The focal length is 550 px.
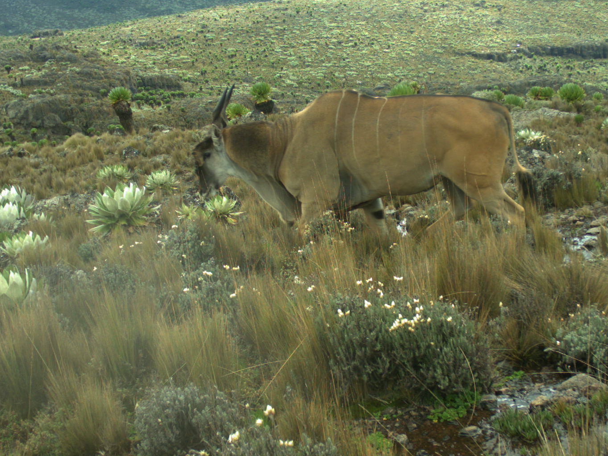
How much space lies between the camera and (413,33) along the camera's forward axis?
209ft

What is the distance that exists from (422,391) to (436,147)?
11.5ft

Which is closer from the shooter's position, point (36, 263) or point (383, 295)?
point (383, 295)

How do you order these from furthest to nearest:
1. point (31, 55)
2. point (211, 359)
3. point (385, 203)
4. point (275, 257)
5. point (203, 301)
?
point (31, 55), point (385, 203), point (275, 257), point (203, 301), point (211, 359)

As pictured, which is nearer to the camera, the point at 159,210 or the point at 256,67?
the point at 159,210

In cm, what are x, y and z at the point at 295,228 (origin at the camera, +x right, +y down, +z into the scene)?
(-12, 0, 725)

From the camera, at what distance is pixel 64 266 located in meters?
5.91

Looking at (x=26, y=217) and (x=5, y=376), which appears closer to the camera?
(x=5, y=376)

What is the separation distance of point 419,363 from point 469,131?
348 cm

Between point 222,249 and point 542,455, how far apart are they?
4477 millimetres

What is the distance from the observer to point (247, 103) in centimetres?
3224

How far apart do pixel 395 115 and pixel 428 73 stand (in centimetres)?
4776

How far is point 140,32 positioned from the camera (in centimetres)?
6932

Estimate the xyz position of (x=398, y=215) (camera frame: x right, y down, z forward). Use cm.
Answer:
(147, -19, 850)

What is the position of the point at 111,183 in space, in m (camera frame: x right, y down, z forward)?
(-4.91, -1.15, 14.10)

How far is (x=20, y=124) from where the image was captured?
31.5m

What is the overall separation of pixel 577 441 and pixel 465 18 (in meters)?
76.1

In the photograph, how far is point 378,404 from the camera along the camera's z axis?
3022 millimetres

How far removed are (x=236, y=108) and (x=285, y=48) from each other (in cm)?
4516

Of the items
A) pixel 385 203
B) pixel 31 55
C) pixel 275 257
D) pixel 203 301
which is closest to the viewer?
pixel 203 301

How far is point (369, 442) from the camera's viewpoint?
7.49 ft

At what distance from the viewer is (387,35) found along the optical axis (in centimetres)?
6299

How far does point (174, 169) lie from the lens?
612 inches
